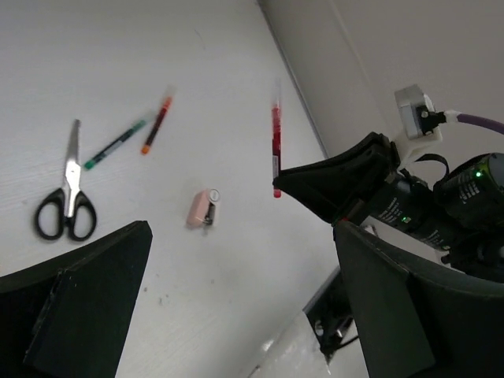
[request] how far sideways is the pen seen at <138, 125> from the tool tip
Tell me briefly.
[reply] Looks like 163 mm to the left.
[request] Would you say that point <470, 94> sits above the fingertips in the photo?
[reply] Yep.
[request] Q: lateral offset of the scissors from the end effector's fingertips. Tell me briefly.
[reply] Probably 213 mm to the left.
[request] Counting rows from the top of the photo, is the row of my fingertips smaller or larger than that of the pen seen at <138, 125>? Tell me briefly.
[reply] The row number is larger for the fingertips.
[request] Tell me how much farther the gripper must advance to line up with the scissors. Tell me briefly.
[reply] That'd be 142 mm.
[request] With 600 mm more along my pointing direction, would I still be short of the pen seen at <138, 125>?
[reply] Nope.
